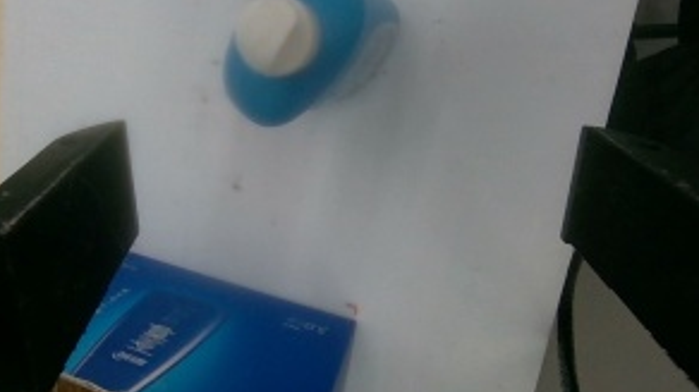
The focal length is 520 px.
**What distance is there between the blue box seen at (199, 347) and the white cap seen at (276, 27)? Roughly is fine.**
251 millimeters

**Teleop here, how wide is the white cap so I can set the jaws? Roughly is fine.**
32 millimeters

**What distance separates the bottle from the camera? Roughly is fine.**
208 millimeters

